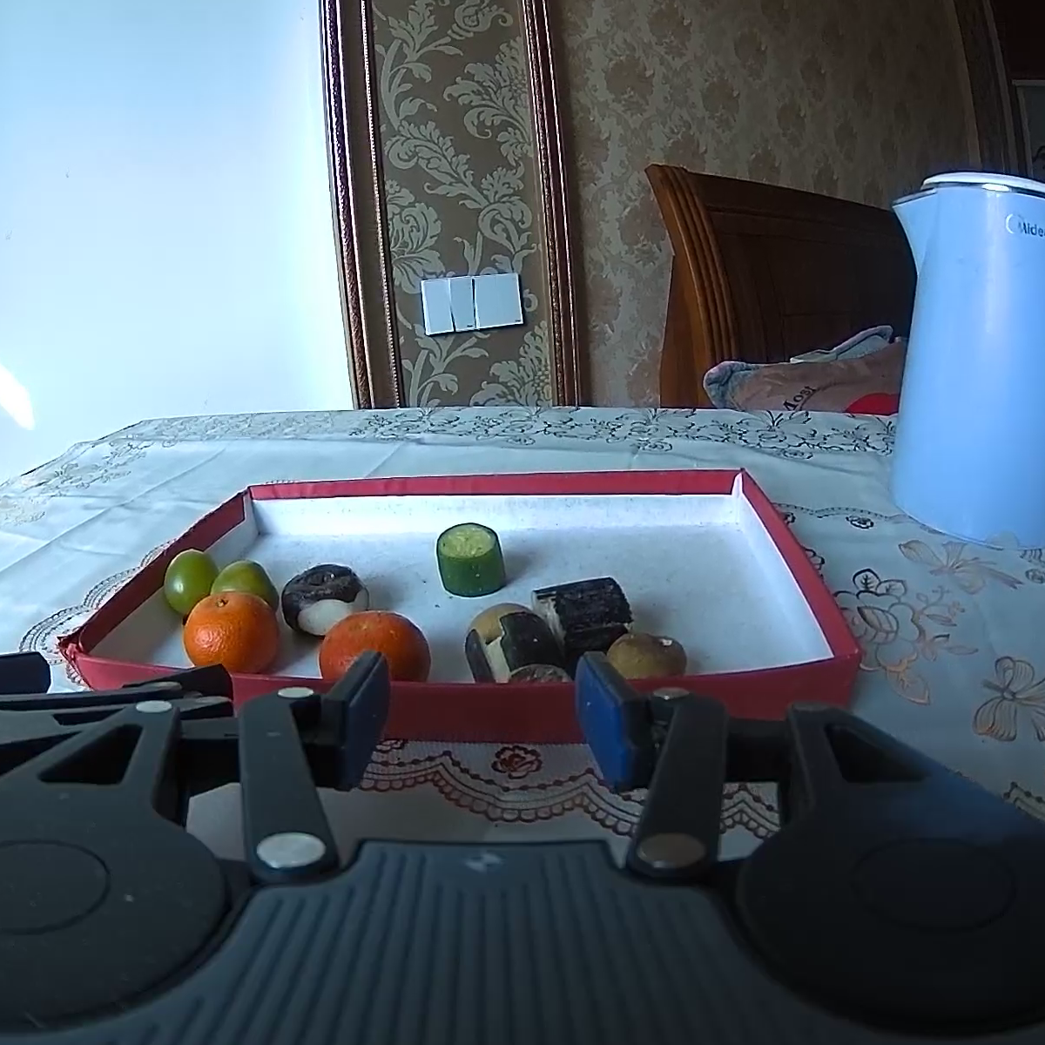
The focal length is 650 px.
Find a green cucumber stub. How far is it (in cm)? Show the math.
Location: (468, 549)
Opposite edges: (465, 522), (475, 596)
Size in pixels = sqrt((475 - 465)^2 + (596 - 522)^2) = 75 px
Physical size ≈ 3.7 cm
Distance from the camera = focal length * physical size / size in pixels = 650 * 3.7 / 75 = 32.1 cm
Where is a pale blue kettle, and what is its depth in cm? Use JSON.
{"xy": [996, 416], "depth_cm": 30.2}
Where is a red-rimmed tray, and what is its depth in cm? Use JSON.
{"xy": [711, 569], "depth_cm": 32.4}
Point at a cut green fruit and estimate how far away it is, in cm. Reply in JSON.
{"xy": [188, 581], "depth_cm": 30.7}
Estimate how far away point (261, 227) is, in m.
0.901
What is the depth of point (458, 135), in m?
0.944
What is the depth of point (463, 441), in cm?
59.1
